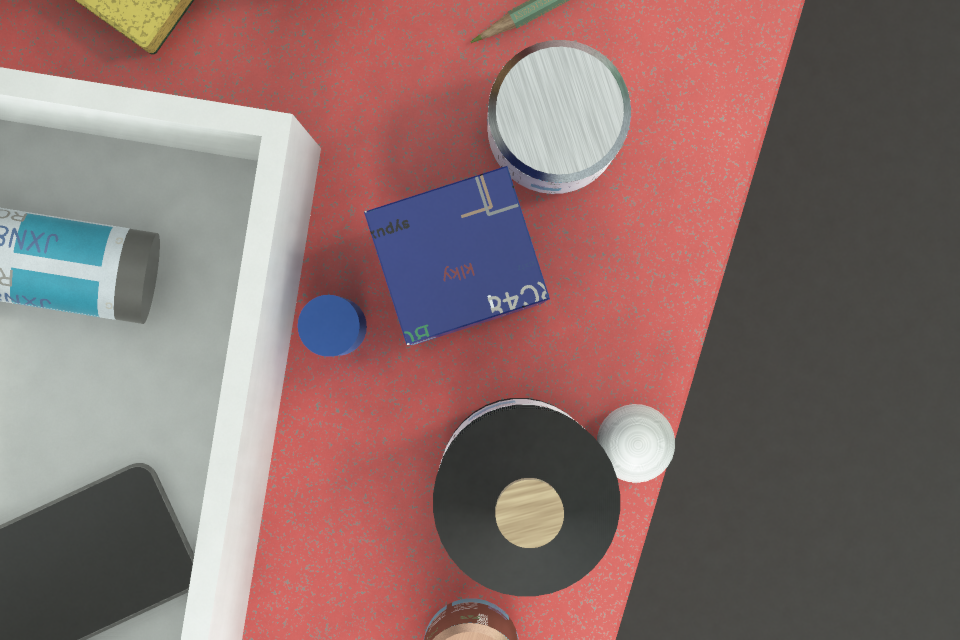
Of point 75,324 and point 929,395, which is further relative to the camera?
point 929,395

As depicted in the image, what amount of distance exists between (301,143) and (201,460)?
0.737ft

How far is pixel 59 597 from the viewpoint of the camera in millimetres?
1434

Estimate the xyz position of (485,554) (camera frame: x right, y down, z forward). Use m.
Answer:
(0.003, 0.107, 1.186)

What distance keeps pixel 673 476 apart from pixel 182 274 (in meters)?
0.73

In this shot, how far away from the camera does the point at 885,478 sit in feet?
6.82

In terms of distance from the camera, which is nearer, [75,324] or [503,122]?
[503,122]

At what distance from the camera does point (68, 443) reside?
4.735ft

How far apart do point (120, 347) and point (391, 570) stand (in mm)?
195

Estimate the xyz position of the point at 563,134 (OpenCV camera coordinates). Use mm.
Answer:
(43, -96, 1337)

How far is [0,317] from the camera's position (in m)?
1.44

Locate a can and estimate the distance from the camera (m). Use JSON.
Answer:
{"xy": [557, 116], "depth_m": 1.337}

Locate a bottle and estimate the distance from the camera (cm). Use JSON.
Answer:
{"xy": [525, 498], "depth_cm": 113.5}

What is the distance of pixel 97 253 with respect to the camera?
1395 mm

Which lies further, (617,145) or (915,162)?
(915,162)

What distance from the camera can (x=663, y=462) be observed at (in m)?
1.41

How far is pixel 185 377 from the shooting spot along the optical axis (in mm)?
1443

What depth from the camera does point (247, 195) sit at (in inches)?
56.85

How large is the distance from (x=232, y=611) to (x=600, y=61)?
13.49 inches
